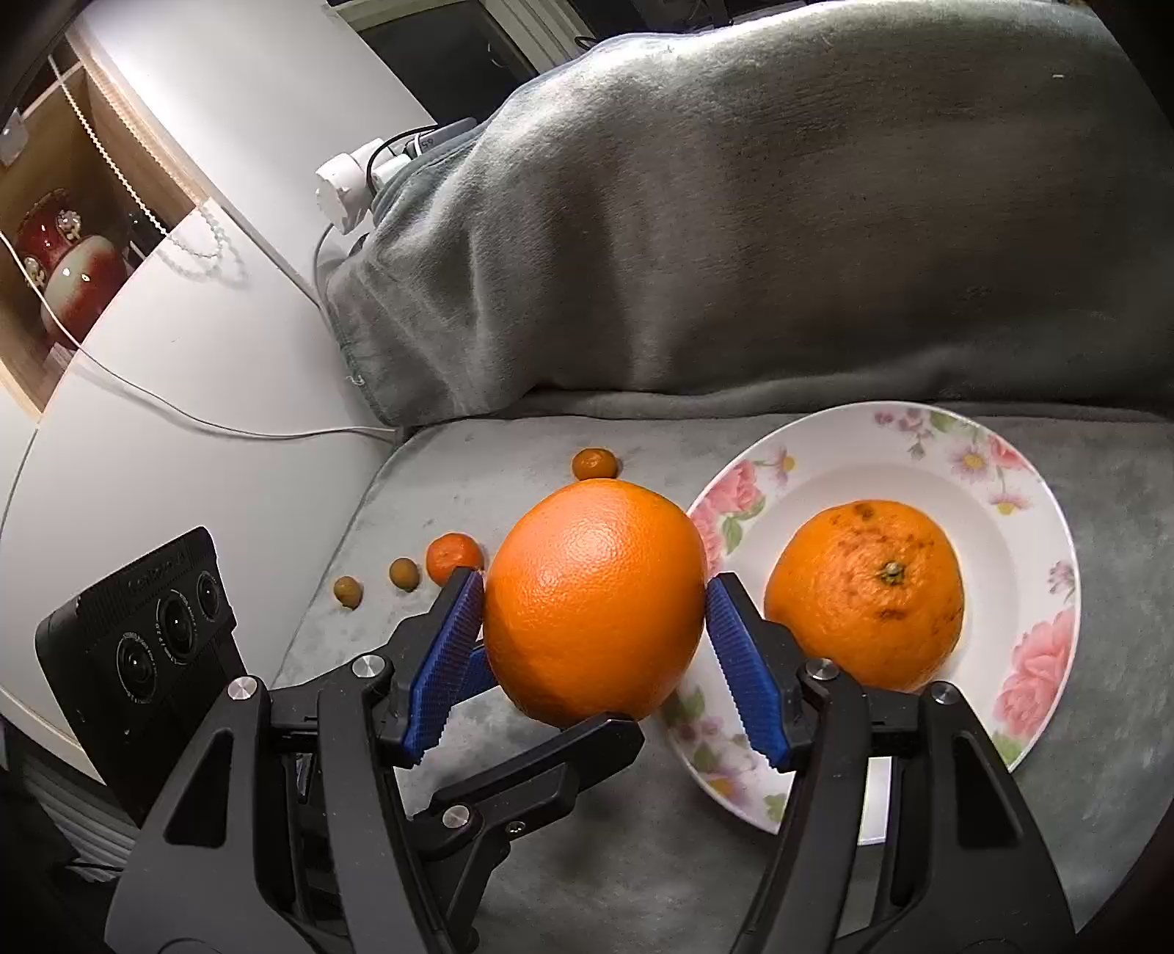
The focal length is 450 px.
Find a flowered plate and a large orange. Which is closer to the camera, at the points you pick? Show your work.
Flowered plate: at (927, 459), depth ≈ 15.6 cm
Large orange: at (596, 581), depth ≈ 10.5 cm
Compare the depths: 10.5 < 15.6
Closer to the camera: large orange
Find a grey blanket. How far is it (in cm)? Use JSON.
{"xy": [825, 203], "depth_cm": 13.6}
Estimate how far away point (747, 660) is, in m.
0.084
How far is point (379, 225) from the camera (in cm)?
24.8
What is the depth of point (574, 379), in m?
0.336
